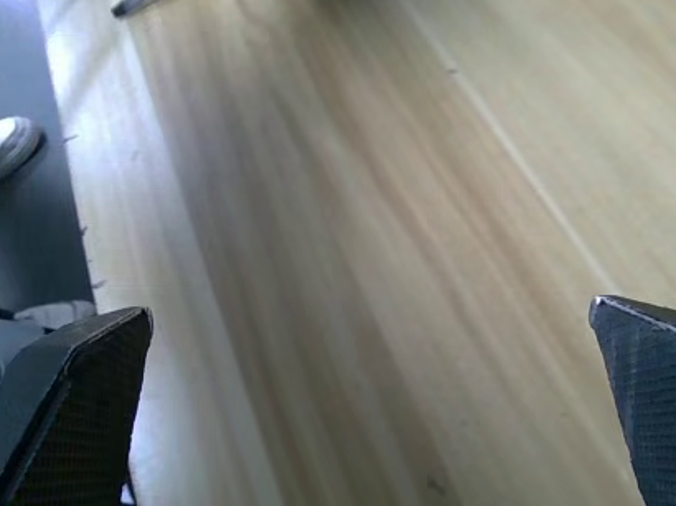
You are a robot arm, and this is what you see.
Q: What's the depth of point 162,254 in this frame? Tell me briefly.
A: The z-distance from the camera to point 162,254 is 29.2 centimeters.
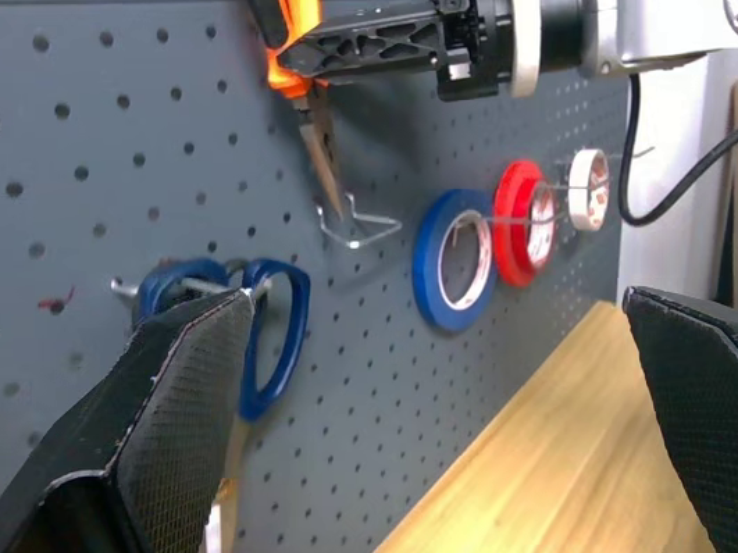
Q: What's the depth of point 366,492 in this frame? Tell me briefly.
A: The z-distance from the camera to point 366,492 is 40.3 centimeters.
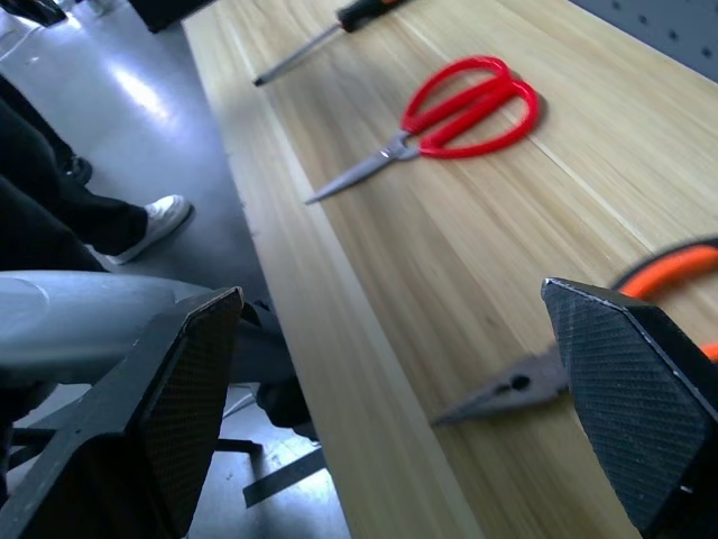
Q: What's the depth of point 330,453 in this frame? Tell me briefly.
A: The z-distance from the camera to point 330,453 is 22.1 centimeters.
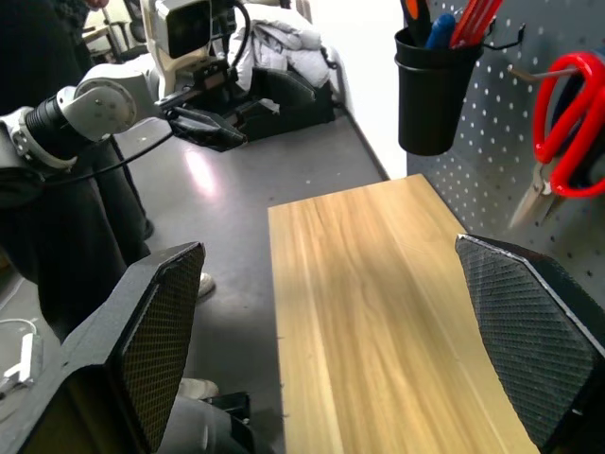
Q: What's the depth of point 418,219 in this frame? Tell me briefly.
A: The z-distance from the camera to point 418,219 is 58.9 centimeters.
